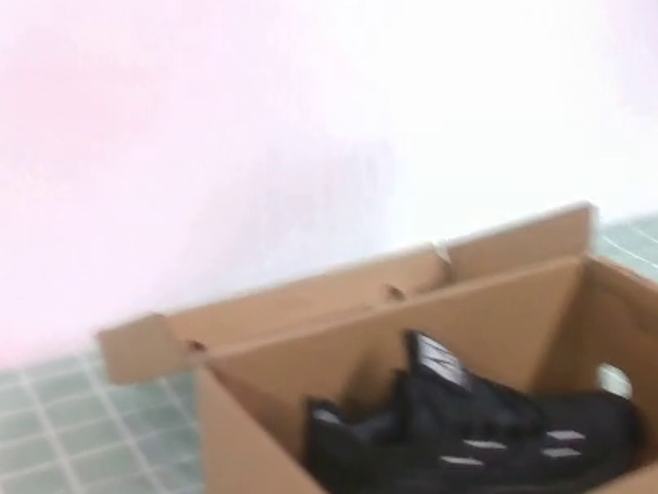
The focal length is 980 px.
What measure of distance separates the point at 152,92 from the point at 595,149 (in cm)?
47.1

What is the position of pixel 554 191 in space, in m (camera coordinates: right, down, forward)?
(0.234, -0.058, 1.009)

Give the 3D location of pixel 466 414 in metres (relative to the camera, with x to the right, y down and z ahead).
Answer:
(0.084, 0.102, 0.595)

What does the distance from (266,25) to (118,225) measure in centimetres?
20.4

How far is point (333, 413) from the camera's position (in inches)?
22.33

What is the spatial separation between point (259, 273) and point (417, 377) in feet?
1.06

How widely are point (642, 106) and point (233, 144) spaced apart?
44.7 cm

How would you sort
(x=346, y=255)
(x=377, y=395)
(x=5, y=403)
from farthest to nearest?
(x=346, y=255), (x=5, y=403), (x=377, y=395)

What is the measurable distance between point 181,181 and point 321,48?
163 millimetres

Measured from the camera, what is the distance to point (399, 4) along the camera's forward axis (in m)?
0.85

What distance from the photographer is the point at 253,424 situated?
0.51 m

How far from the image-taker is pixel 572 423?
2.052 ft

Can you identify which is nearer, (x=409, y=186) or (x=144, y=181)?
(x=144, y=181)

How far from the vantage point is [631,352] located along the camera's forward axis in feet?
2.25

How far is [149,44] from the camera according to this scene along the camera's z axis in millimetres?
771

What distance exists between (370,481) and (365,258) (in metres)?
0.40

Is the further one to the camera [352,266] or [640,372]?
[352,266]

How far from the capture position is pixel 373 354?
0.64 metres

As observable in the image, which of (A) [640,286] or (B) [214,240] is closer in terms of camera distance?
(A) [640,286]

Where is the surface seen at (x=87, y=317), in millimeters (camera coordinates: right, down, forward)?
(-201, 59, 836)

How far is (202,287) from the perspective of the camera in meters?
0.87

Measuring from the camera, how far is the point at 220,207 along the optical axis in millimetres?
852

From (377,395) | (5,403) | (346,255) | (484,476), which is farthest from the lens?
(346,255)
